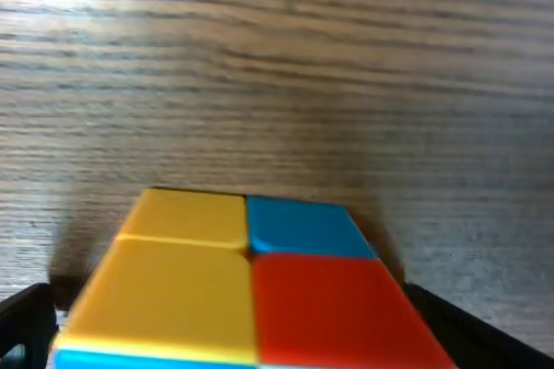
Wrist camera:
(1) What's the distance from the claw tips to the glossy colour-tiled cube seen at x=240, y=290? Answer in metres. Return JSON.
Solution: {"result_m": 0.040}
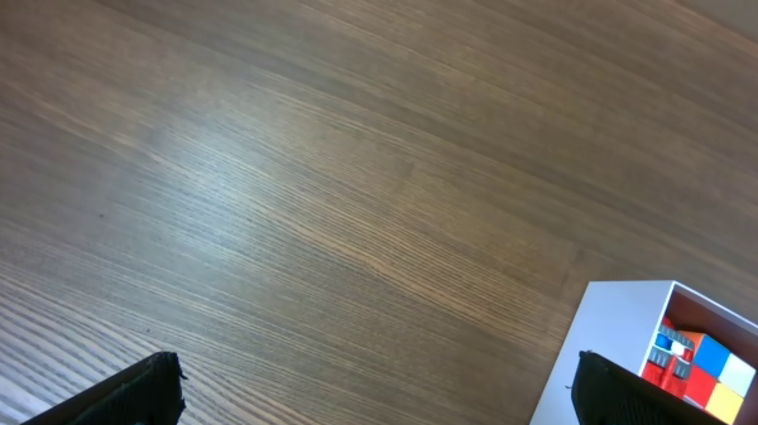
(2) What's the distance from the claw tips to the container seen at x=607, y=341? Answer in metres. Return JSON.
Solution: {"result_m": 0.263}
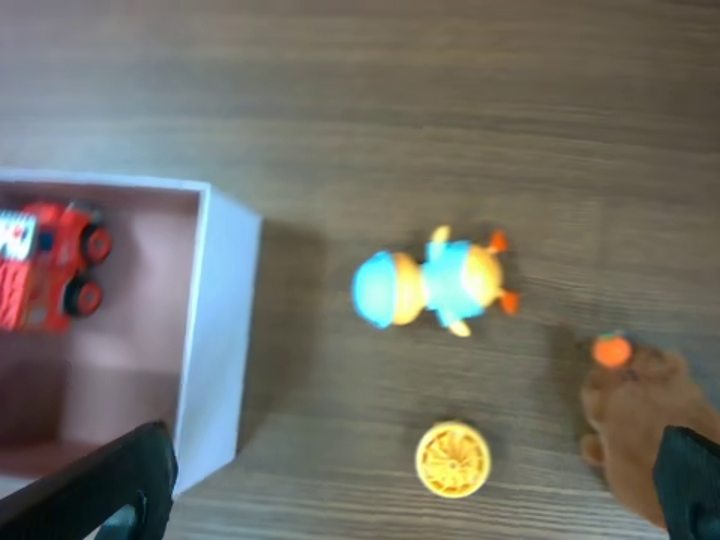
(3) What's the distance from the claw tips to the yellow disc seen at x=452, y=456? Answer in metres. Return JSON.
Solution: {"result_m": 0.265}
